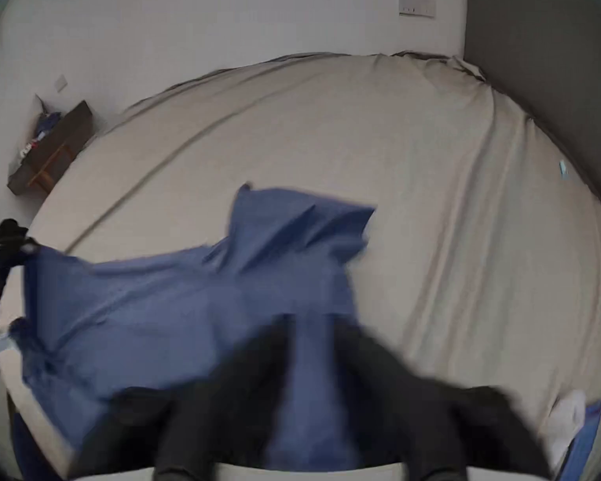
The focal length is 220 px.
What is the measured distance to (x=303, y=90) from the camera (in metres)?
0.519

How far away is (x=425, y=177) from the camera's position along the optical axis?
0.285 meters

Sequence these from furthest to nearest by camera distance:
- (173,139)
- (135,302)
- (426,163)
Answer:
(173,139), (426,163), (135,302)

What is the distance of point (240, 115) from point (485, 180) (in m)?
0.533

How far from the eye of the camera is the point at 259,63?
0.808 metres

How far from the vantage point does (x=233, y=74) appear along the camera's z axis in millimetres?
753

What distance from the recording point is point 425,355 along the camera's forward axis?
17.4 cm

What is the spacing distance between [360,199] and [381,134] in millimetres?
166

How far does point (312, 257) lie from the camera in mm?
233

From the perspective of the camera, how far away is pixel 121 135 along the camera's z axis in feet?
2.132

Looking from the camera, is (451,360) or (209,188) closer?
(451,360)

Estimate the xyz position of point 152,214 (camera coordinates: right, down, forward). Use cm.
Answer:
(-25.6, -4.0, 33.1)

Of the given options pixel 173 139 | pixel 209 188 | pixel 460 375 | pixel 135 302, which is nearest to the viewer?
pixel 460 375

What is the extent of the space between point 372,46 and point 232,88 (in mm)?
658

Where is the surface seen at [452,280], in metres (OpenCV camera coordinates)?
(0.164, 0.046, 0.204)

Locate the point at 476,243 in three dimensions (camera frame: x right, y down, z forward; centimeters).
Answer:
(21.4, 0.7, 21.8)

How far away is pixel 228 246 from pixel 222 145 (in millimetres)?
265

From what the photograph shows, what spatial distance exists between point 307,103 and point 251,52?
2.183 ft

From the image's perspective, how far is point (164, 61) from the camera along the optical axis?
0.753m

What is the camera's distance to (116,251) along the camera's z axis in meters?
0.301

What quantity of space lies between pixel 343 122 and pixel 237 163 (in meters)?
0.218

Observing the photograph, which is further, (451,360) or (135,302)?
(135,302)

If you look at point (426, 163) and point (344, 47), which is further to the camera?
point (344, 47)
